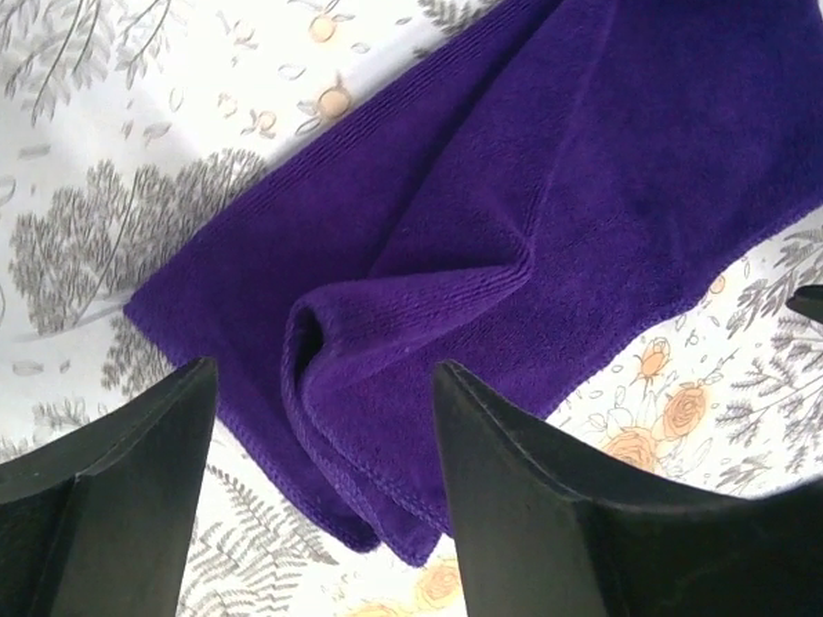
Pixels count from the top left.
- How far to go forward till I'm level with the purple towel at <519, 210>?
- About 0.067 metres.
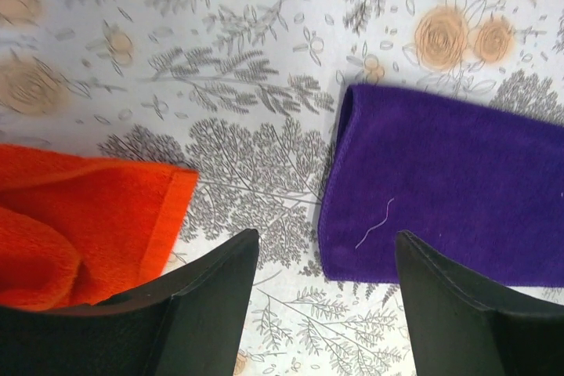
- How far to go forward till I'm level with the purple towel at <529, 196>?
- About 0.096 metres.
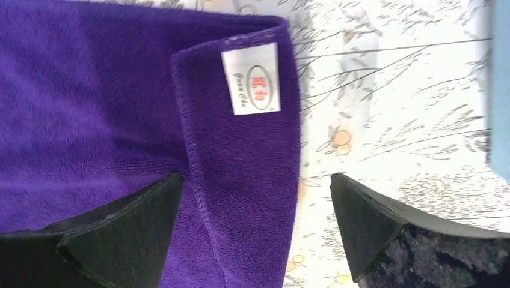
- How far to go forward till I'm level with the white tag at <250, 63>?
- About 0.028 metres.
